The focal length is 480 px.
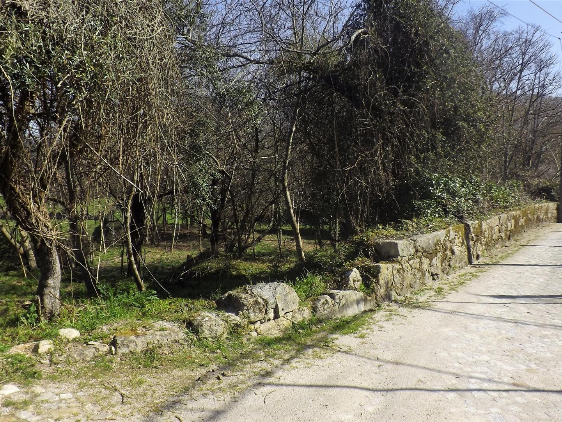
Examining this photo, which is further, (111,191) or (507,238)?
(507,238)

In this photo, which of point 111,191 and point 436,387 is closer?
point 436,387

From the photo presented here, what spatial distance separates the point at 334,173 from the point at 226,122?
2848 millimetres

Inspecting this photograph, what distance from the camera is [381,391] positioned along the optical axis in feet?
13.9

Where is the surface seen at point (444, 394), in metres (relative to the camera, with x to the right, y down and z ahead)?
(1.40, 1.57, 4.15)

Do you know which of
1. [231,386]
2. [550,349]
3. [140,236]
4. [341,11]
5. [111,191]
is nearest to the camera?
[231,386]

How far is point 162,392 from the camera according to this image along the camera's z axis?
13.3ft

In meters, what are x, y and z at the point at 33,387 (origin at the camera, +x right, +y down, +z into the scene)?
(-1.99, 1.42, 3.89)

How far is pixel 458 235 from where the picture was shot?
9818mm

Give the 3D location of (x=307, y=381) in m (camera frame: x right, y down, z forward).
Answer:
(0.24, 1.54, 4.40)

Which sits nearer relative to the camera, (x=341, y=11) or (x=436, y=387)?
(x=436, y=387)

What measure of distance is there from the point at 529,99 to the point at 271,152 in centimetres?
2346

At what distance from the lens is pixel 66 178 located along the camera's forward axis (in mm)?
5994

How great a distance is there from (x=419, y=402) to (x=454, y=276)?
5586mm

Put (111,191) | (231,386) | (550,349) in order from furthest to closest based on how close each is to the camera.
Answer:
(111,191) > (550,349) > (231,386)

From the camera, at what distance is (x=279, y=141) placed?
12164 mm

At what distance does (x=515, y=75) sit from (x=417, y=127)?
2094 cm

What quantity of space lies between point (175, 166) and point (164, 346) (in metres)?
3.04

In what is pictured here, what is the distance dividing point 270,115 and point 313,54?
1.93 m

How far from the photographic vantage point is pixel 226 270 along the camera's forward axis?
11964 mm

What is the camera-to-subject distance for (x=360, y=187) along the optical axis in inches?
438

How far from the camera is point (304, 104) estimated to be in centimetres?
1153

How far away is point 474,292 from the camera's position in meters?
7.82
